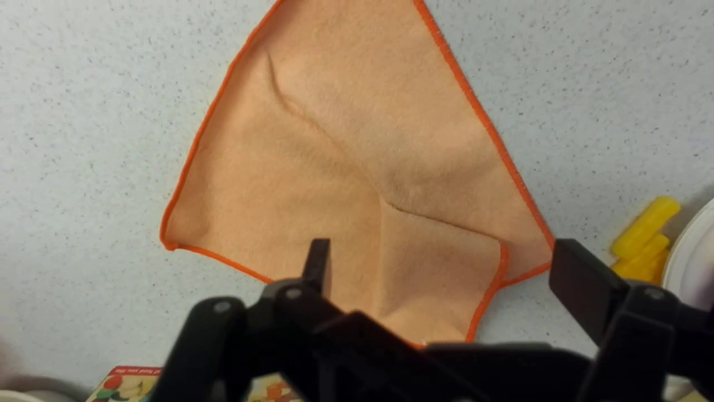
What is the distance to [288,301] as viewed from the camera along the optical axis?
4.42 inches

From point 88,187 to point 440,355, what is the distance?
0.34 m

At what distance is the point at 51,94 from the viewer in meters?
0.31

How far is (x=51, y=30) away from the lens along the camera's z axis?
0.29 metres

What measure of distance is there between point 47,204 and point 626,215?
17.94 inches

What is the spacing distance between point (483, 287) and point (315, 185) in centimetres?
15.5

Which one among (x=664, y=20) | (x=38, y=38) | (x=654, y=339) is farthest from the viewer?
(x=38, y=38)

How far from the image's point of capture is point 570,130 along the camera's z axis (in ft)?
0.92

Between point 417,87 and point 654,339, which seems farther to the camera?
point 417,87

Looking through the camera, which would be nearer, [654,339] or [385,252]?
[654,339]

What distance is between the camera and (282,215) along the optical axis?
32.4 cm

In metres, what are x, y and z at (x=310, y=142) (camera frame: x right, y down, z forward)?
(-0.034, -0.043, 0.295)

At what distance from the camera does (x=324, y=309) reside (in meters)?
0.11

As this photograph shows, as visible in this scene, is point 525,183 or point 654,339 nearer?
point 654,339

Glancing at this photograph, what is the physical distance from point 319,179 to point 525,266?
173mm

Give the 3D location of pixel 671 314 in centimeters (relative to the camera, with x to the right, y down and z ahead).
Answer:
(8.2, 2.9, 10.7)

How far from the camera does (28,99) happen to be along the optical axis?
310 millimetres

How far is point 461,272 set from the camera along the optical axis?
320 mm

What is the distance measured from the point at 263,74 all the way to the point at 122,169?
0.14 meters

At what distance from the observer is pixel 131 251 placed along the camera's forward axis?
351 mm

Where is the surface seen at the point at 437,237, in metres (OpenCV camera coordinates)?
(0.059, 0.027, 0.307)

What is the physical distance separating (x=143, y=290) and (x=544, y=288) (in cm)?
34.2

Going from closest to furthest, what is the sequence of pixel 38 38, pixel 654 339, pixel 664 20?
pixel 654 339 < pixel 664 20 < pixel 38 38
